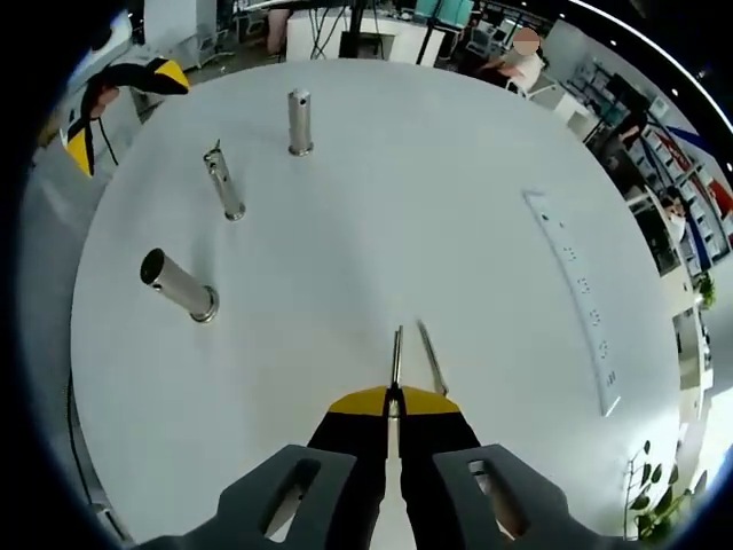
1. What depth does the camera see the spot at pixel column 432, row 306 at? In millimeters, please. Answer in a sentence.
The distance from the camera to the spot at pixel column 432, row 306 is 172 millimeters.
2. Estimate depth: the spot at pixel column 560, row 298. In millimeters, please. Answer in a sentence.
The depth of the spot at pixel column 560, row 298 is 203 millimeters.
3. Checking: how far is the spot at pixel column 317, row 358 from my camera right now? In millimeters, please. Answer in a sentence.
The estimated depth of the spot at pixel column 317, row 358 from the camera is 143 millimeters.
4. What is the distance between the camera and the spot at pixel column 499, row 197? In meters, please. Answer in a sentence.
The camera is separated from the spot at pixel column 499, row 197 by 0.239 meters.
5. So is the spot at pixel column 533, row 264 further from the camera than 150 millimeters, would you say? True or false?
true
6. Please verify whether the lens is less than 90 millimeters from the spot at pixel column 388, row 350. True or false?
false
